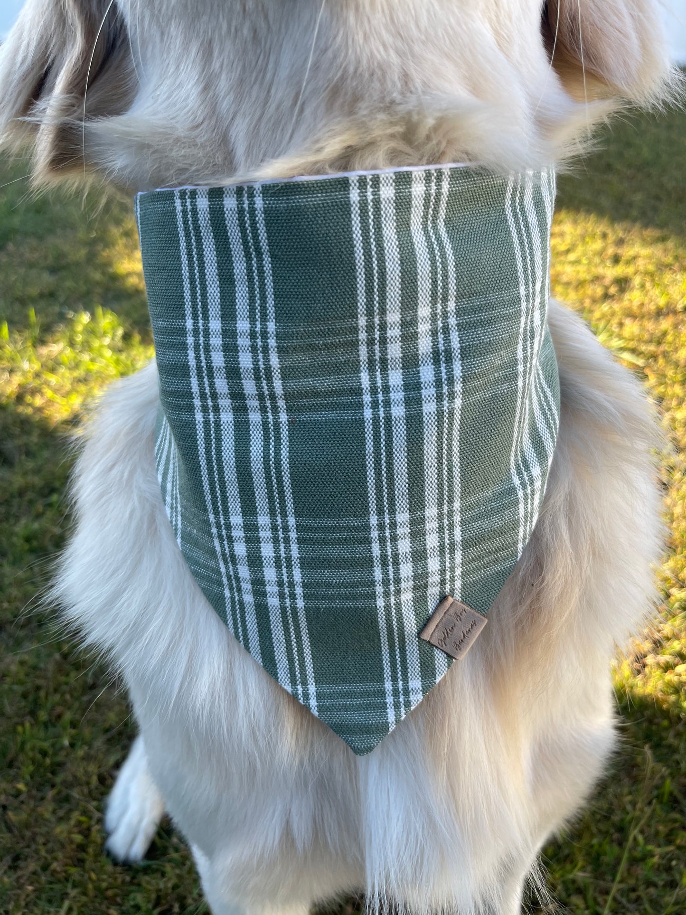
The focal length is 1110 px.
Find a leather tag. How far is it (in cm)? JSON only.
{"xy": [453, 627], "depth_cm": 46.6}
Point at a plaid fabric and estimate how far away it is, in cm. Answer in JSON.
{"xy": [352, 413], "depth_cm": 43.0}
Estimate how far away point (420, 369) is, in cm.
42.7
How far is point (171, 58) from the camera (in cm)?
41.9
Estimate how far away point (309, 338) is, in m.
0.417
